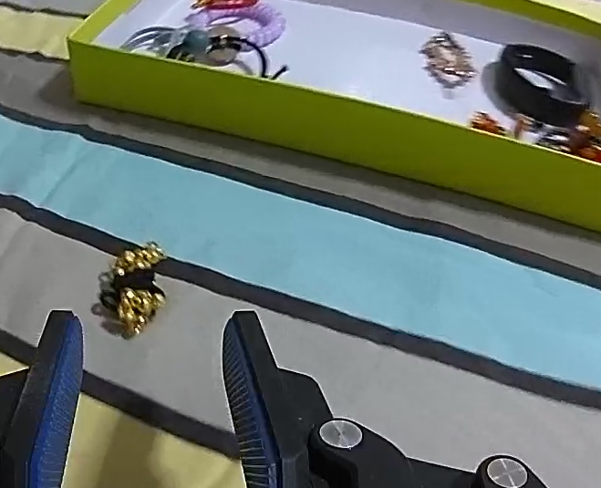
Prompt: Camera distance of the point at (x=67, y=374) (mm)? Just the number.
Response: 95

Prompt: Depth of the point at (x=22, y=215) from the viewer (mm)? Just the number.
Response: 196

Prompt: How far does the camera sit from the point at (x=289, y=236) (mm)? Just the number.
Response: 204

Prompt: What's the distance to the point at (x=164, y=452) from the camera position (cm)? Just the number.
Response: 14.6

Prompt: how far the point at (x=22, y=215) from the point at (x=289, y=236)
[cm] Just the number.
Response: 10.2

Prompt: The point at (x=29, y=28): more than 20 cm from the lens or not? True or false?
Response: True.

